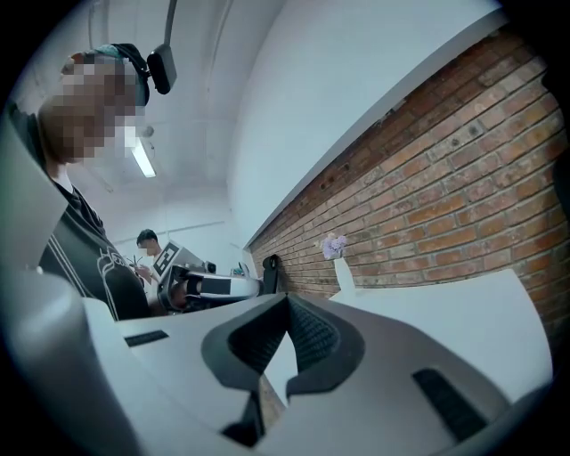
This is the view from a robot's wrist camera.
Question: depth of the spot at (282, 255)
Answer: Its depth is about 1469 millimetres.

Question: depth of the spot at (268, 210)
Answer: Its depth is about 1214 millimetres.

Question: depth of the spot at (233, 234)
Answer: Its depth is about 2864 millimetres.

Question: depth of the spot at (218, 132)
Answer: Its depth is about 1827 millimetres.

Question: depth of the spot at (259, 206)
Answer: Its depth is about 1388 millimetres.

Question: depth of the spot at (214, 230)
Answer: Its depth is about 2729 millimetres.

